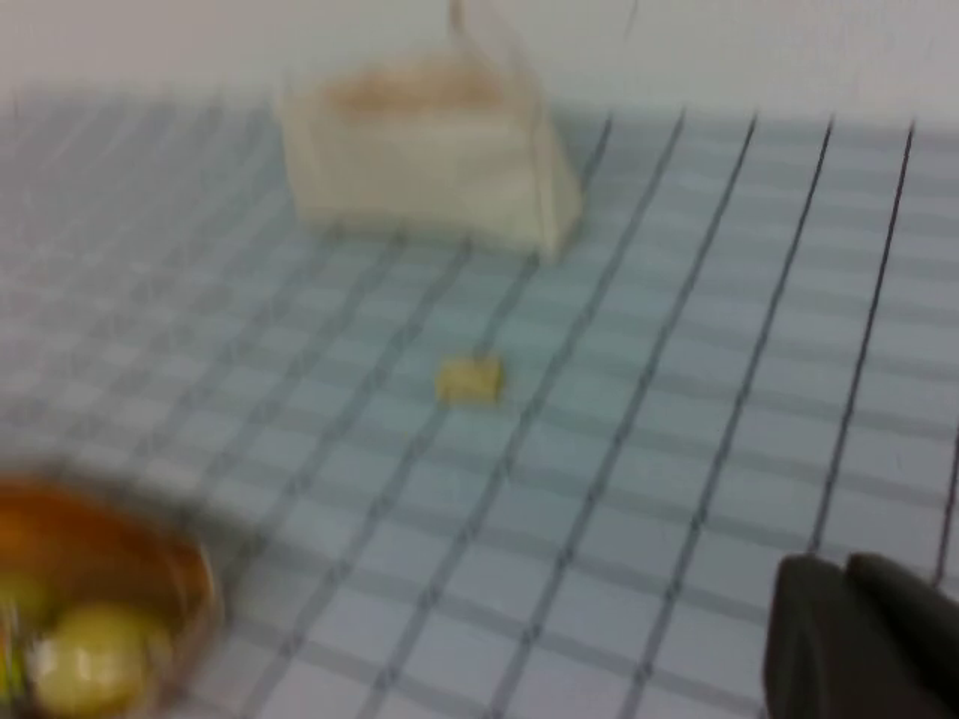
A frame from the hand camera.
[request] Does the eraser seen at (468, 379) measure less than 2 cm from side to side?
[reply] No.
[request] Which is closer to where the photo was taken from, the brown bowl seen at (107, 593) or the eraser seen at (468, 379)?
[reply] brown bowl
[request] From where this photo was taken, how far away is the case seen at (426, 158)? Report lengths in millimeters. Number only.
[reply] 536
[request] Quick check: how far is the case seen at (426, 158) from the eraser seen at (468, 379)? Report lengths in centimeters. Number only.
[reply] 13.8
